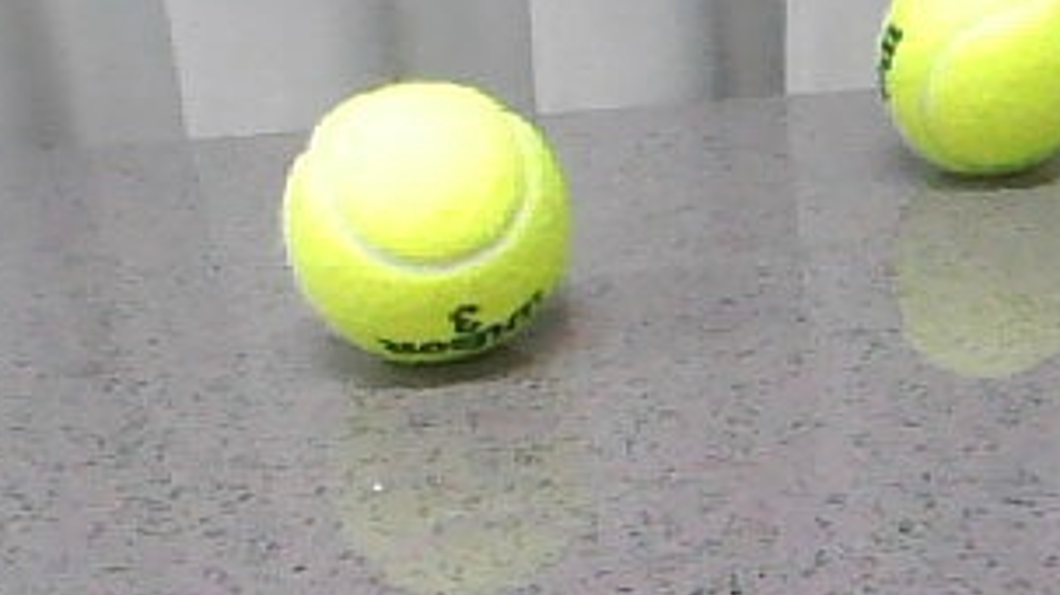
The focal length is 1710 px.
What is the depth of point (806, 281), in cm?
45.4
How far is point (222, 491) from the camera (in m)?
0.37
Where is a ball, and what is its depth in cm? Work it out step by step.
Pixel: (425, 201)
Edge pixels: (285, 222), (568, 222)
Apparent span = 568 - 285 = 283 px
Real span: about 6.6 cm
Depth = focal length * real span / apparent span = 1710 * 6.6 / 283 = 39.9 cm
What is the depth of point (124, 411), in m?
0.41
